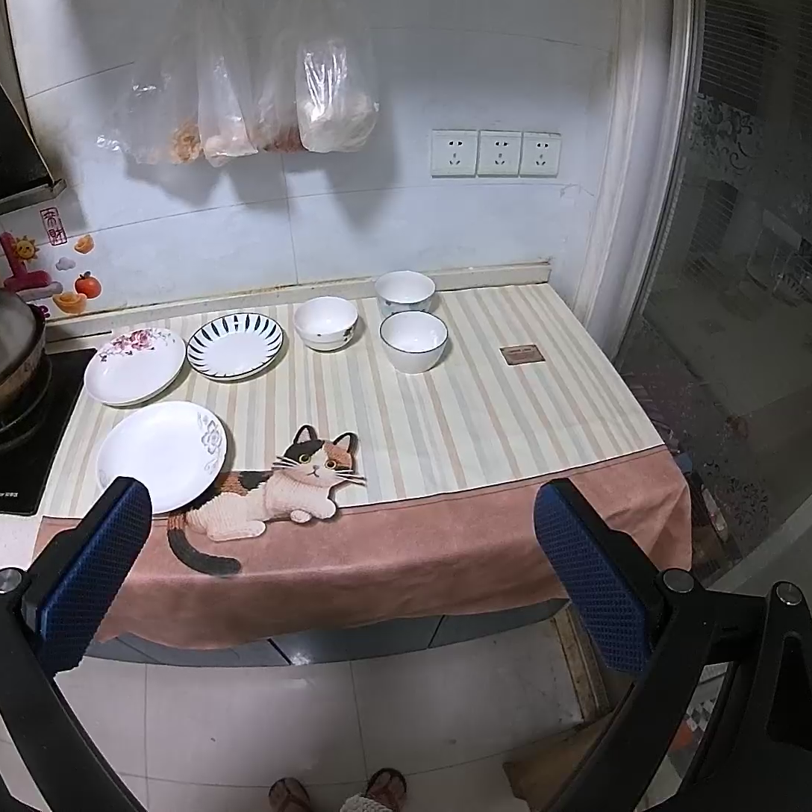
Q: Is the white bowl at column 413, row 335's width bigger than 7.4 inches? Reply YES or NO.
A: NO.
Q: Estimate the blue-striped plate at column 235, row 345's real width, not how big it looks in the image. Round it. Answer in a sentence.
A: In reality, the blue-striped plate at column 235, row 345 is 7 inches wide.
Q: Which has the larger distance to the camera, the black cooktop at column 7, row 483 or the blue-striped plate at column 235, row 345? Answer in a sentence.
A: Of the black cooktop at column 7, row 483 and the blue-striped plate at column 235, row 345, the one with the larger depth is the blue-striped plate.
